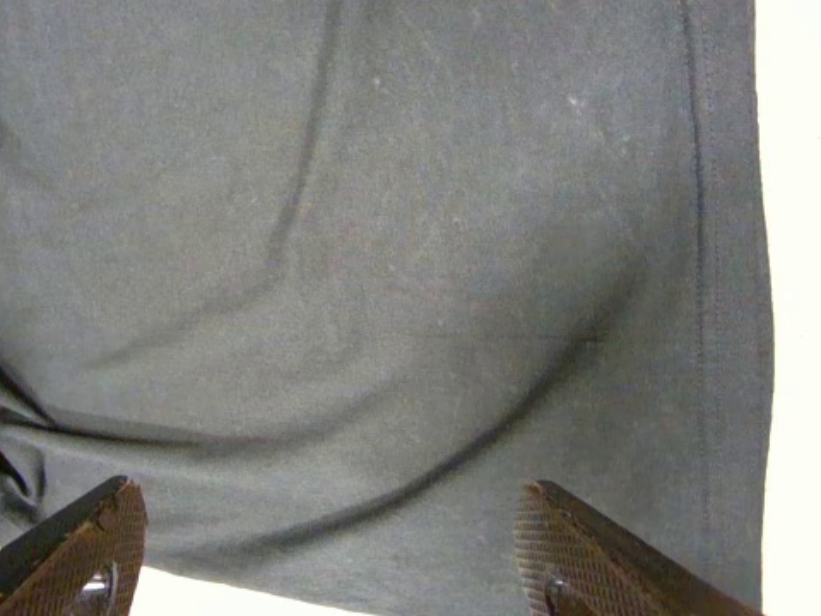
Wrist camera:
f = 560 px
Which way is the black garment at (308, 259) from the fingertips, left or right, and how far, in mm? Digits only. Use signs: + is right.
-11
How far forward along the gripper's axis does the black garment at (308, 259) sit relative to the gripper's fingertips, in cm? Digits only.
17.6
